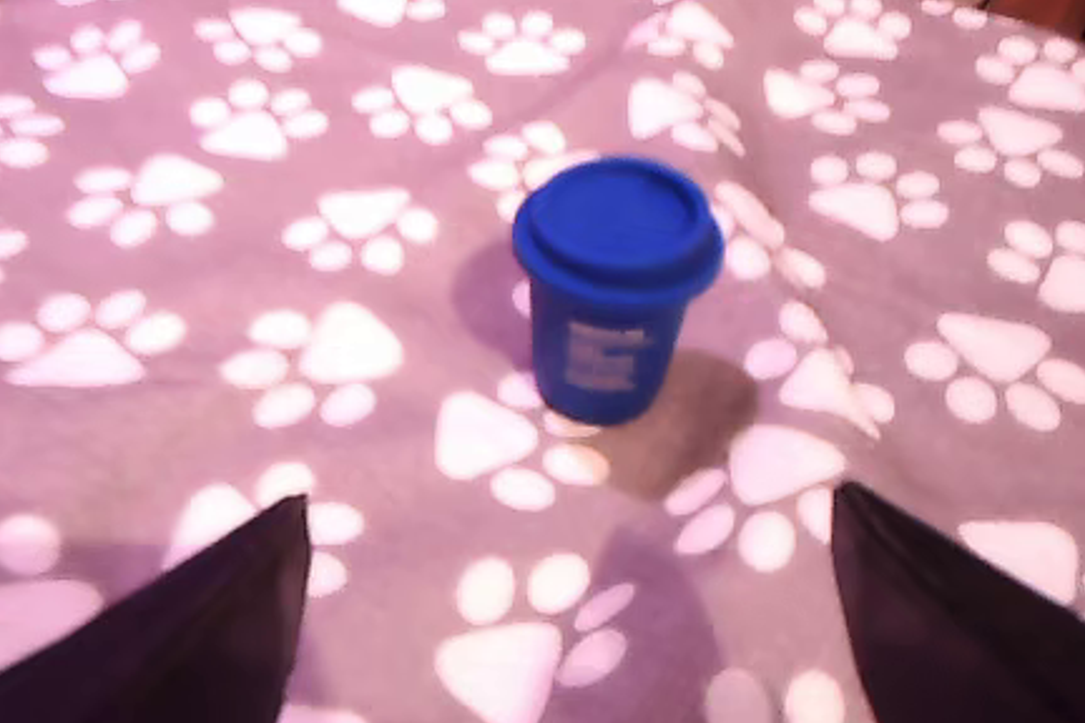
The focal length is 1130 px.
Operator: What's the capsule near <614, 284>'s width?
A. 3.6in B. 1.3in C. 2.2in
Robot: B
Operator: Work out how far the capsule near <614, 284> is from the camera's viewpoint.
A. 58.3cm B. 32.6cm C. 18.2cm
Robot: C
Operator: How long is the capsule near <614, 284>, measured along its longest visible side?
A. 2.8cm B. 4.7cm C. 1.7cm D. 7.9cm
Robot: B
